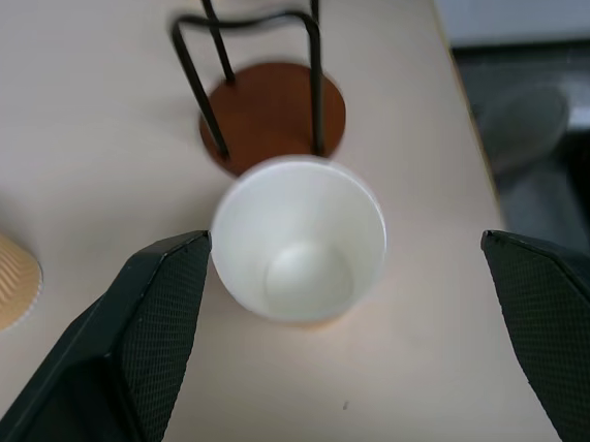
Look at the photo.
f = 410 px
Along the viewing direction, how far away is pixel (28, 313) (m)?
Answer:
about 0.256 m
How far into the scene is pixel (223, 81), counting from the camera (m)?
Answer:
about 0.308 m
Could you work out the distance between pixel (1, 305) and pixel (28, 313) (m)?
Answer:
about 0.031 m
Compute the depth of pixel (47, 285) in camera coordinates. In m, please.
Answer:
about 0.263 m
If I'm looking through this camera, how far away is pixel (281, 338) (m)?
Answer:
about 0.240 m
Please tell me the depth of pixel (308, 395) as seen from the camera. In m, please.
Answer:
about 0.230 m
